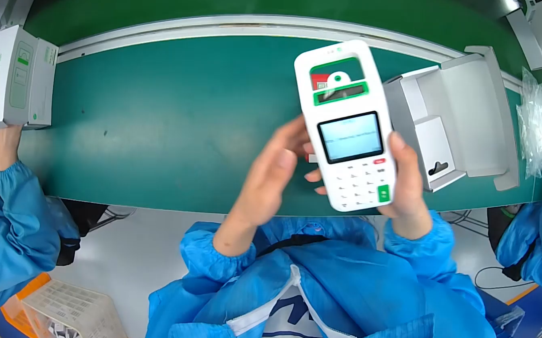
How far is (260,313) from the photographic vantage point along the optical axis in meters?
0.189

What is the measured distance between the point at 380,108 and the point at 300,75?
82mm

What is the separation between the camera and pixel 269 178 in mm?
249

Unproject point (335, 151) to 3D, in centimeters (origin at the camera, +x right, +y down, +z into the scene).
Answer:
(6.1, -1.7, 22.9)

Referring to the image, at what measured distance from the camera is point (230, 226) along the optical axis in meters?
0.293

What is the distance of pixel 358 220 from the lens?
48.6cm

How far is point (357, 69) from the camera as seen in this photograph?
0.223 meters

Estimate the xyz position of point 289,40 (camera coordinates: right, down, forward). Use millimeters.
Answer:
(30, -217, 376)

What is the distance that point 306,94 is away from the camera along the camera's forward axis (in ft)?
0.724

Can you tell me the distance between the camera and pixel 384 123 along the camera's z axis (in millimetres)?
202

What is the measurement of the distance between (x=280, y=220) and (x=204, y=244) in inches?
7.17

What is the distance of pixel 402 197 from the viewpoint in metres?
0.227

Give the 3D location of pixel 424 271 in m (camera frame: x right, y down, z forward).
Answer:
(0.211, 0.143, 0.275)

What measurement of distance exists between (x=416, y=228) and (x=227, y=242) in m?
0.232

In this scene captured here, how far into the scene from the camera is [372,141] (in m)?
0.214

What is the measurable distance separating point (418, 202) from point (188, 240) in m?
0.303
